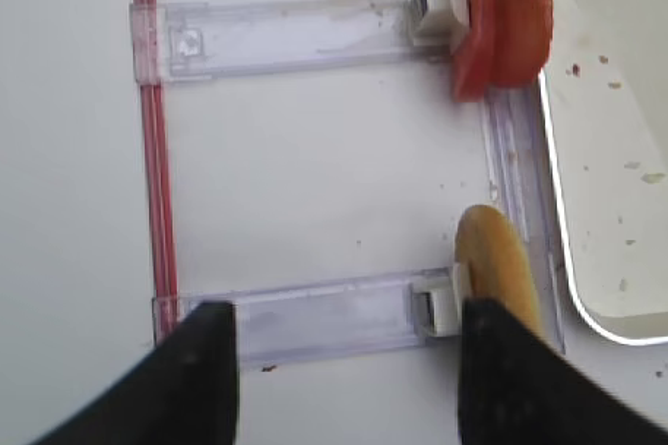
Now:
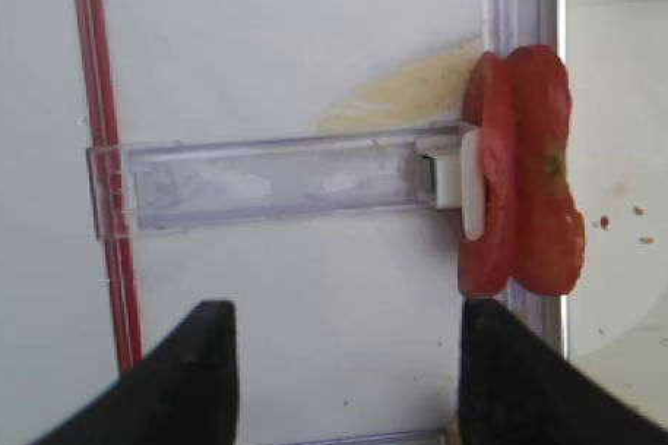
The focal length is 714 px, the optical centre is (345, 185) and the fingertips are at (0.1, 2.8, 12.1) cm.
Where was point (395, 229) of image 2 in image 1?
[395, 81]
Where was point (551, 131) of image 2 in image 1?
out of view
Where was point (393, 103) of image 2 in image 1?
out of view
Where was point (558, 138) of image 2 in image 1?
out of view
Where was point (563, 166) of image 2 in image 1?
out of view
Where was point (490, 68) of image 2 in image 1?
out of view
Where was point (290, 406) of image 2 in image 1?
[305, 246]
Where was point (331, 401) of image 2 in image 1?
[343, 241]
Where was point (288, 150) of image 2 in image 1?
[300, 10]
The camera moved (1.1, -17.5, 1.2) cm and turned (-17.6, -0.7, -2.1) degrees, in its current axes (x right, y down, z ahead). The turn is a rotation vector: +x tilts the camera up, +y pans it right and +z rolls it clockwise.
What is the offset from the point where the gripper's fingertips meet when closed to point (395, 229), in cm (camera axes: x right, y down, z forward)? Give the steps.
Same point in image 1: (395, 81)
Lens distortion: small
With the camera's turn undone = (395, 81) rotated by (17.6, 0.7, 2.1) degrees = (418, -159)
Shift in y = -159 - 229 = -388 px
Pixels from centre = -159 - 185 = -344 px
Depth = (focal length * move down - pixels from centre * move ahead) / shift = (714 * (-17.5) - (-344) * 1.2) / (-388) = (-12495 - (-412.8)) / (-388) = -12082.2 / (-388) = 31.1 cm
Right of the camera = (x - centre x) * depth / focal length = (395 - 345) * 31.1 / 714 = 2.2 cm
Down from the camera = (y - centre y) * depth / focal length = (229 - 185) * 31.1 / 714 = 1.9 cm
From the fingertips = (right, down, depth) - fingertips = (2.2, 1.9, 31.1) - (0.1, 2.8, 12.1) = (2.1, -0.9, 19.0) cm
Would closing now pinch that exact spot? no
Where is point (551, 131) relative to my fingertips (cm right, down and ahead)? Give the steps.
Same point in image 1: out of view, so can't triangulate
Depth ≈ 24.8 cm
Right of the camera = (x - centre x) * depth / focal length = (551 - 345) * 24.8 / 714 = 7.2 cm
Down from the camera = (y - centre y) * depth / focal length = (131 - 185) * 24.8 / 714 = -1.9 cm
From the fingertips = (right, down, depth) - fingertips = (7.2, -1.9, 24.8) - (0.1, 2.8, 12.1) = (7.1, -4.7, 12.7) cm
Would closing now pinch that exact spot? no
